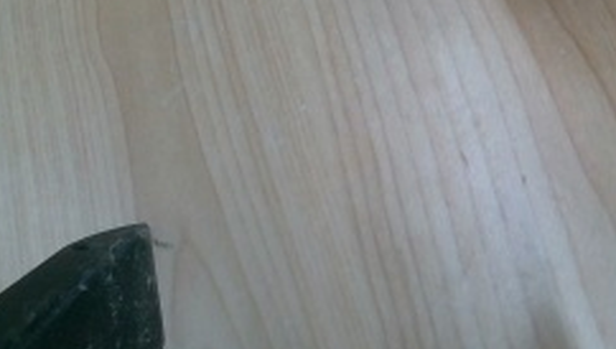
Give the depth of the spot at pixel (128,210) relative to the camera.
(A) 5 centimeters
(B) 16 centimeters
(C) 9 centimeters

B

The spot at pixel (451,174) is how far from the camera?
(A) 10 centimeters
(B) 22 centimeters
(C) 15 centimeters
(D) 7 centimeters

C

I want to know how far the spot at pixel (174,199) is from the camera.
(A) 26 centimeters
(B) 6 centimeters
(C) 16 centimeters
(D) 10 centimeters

C

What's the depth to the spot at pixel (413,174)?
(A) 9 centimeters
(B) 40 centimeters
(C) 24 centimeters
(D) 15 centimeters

D

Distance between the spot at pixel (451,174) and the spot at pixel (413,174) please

1 centimeter

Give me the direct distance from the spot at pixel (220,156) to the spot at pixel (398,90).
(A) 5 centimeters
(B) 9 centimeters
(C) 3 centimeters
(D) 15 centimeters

A

